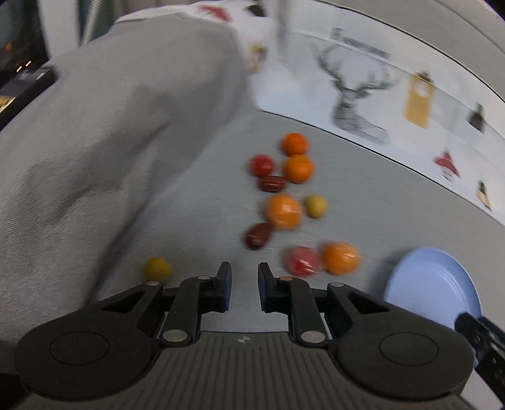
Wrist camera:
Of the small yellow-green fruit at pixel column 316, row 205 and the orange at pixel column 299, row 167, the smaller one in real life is the small yellow-green fruit.
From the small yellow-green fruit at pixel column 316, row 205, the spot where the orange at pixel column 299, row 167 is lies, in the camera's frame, 1.5 centimeters left, 4.8 centimeters up and 2.2 centimeters forward.
